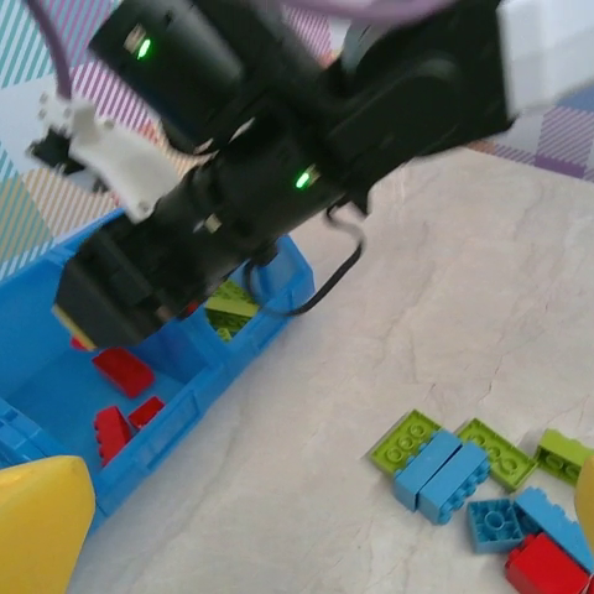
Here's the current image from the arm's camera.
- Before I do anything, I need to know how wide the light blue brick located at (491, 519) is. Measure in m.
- About 0.037m.
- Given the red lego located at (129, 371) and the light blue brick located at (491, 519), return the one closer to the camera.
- The light blue brick is closest.
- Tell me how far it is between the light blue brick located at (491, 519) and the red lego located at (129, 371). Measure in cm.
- Somewhere around 36.5cm.
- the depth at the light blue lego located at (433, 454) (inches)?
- Depth: 15.4in.
